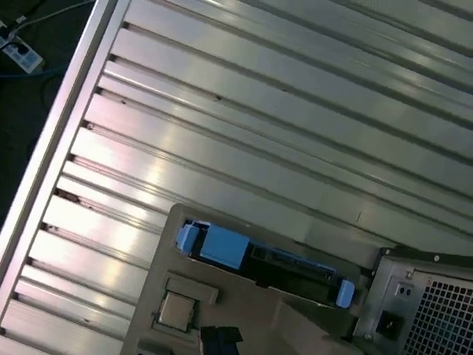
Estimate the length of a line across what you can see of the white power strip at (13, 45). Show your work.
True span ≈ 7.6 cm
Opposite edges: (6, 54), (20, 38)
Apparent span = √((20 - 6)² + (54 - 38)²) = 21 px
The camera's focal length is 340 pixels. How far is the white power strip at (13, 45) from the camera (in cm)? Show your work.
Depth = focal length · true span / apparent span = 340 · 7.6 / 21 = 123.0 cm
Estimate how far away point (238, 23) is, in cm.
38.3
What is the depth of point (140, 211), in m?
0.372
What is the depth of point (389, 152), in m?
0.381
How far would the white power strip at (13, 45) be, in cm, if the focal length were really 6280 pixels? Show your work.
Depth = focal length · true span / apparent span = 6280 · 7.6 / 21 = 2272.8 cm
